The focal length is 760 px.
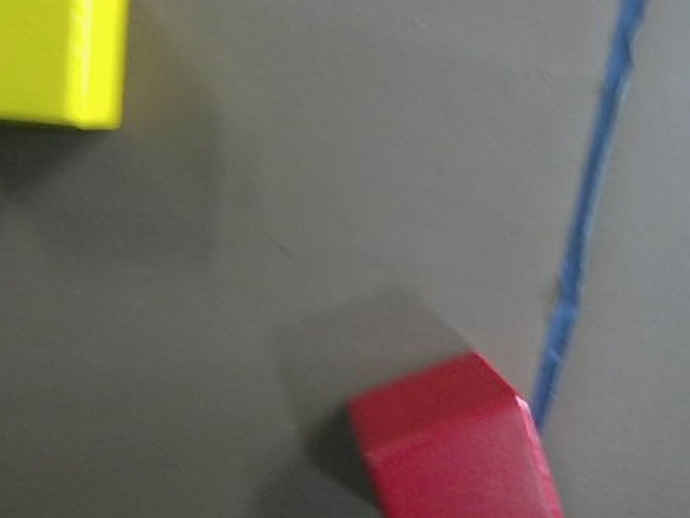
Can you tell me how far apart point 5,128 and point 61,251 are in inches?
1.63

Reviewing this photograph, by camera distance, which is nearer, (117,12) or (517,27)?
(117,12)

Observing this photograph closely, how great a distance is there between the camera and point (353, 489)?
26.9cm

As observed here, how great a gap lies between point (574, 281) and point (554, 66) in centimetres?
7.6

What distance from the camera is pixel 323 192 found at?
252 millimetres

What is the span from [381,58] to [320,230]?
60mm

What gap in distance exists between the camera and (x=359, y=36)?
0.808 feet

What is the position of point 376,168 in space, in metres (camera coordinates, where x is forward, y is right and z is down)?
(0.253, 0.010, -0.030)

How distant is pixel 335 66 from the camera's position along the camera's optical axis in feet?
0.810

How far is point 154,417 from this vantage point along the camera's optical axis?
0.257 m

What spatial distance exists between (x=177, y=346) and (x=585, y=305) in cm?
14.2

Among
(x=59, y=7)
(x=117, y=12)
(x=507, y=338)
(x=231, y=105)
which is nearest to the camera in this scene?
(x=59, y=7)

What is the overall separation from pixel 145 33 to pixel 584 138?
0.493 ft

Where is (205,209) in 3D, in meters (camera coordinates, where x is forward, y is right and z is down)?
(0.249, -0.045, -0.016)

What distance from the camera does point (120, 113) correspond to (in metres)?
0.240

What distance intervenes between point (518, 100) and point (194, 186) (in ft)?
0.369

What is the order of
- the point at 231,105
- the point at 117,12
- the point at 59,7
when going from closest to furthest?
the point at 59,7, the point at 117,12, the point at 231,105

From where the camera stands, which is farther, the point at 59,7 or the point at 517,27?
the point at 517,27

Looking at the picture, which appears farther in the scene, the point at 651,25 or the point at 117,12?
the point at 651,25

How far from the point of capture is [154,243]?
0.815 feet

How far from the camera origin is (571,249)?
0.266 meters

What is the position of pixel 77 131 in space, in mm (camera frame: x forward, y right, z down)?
(240, -83, -40)

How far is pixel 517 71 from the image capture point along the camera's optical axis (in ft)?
0.834
